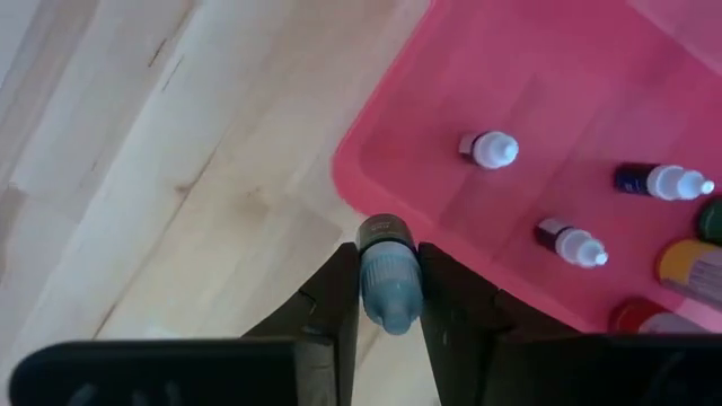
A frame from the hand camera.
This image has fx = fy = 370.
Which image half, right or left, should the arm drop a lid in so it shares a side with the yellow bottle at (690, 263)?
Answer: right
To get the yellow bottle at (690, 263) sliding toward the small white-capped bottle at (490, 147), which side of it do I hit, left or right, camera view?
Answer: right
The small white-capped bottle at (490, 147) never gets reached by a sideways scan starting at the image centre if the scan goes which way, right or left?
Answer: left
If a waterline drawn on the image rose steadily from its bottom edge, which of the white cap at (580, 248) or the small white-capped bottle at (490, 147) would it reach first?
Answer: the white cap
